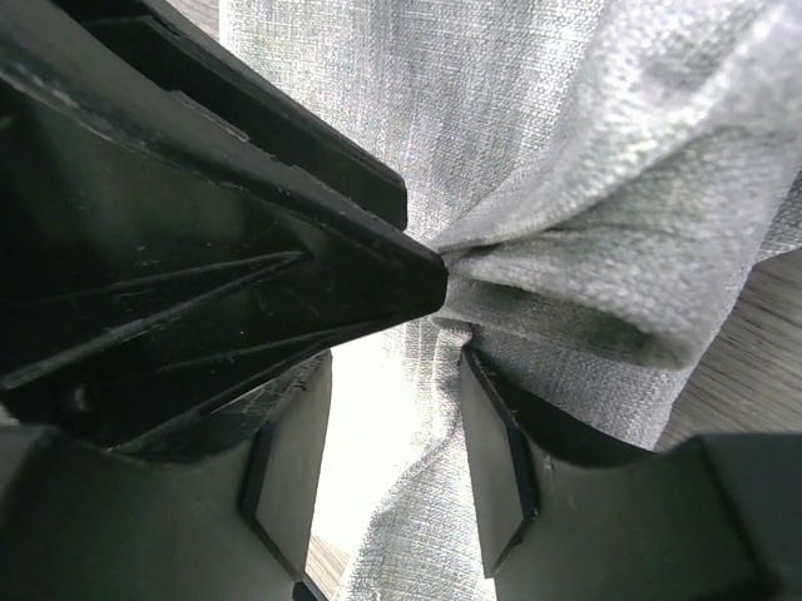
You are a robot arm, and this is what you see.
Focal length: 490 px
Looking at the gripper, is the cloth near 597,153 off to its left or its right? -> right
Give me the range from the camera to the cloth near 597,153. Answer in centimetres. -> 8.1
